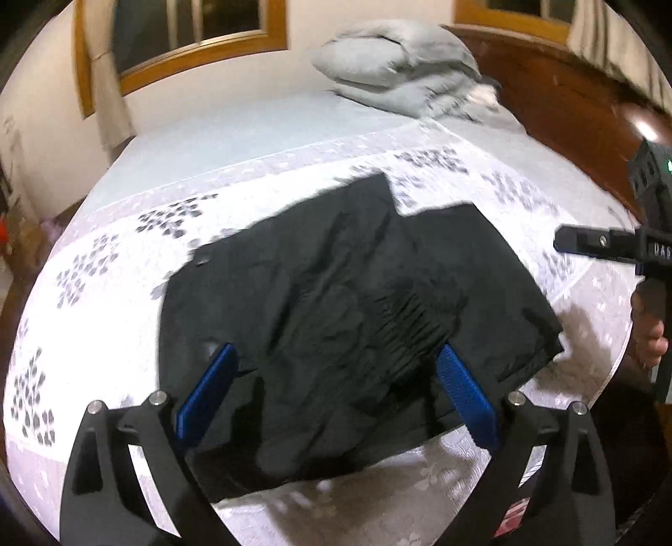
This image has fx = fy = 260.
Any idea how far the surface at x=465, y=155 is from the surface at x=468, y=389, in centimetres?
They're about 67.6 cm apart.
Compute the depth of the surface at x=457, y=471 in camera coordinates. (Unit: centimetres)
The depth is 15.1 cm.
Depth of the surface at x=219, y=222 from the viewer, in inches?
15.1 in from the camera.
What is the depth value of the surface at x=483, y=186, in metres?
Looks like 0.453 m.
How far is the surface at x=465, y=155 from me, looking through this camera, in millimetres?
That's 568 mm.
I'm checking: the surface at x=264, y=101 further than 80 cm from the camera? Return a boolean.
true
